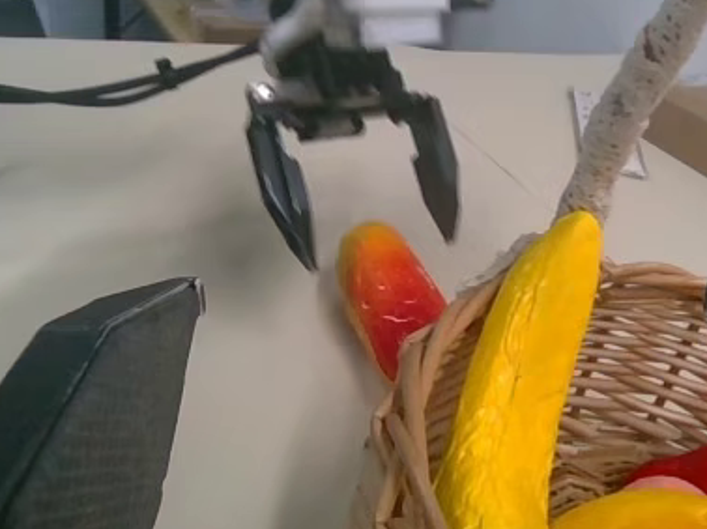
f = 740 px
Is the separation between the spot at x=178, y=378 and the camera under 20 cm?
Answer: Yes
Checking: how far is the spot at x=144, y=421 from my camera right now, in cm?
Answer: 8.2
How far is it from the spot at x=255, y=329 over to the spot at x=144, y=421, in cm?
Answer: 27.7
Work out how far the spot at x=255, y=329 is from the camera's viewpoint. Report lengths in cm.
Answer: 35.7
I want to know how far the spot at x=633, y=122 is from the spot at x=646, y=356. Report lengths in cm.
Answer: 9.6
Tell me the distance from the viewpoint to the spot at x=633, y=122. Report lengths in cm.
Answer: 20.8
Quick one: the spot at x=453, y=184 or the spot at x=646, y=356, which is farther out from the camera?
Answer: spot at x=453, y=184
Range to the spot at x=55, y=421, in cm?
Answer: 6.4
